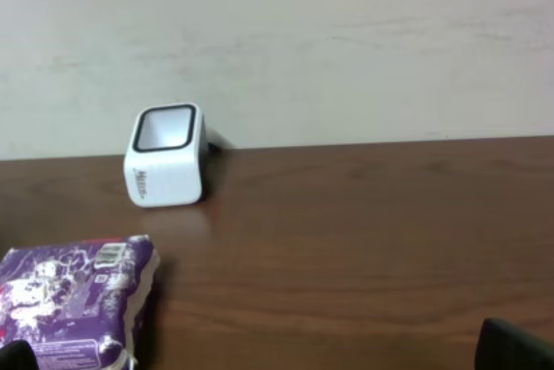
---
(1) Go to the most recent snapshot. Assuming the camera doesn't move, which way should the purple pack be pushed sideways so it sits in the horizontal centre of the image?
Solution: right
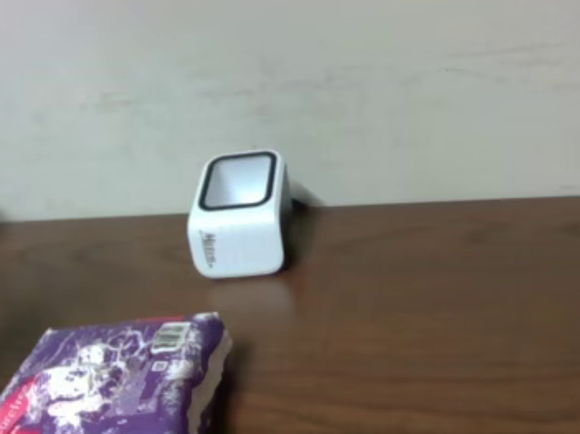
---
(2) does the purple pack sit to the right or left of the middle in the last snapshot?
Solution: left
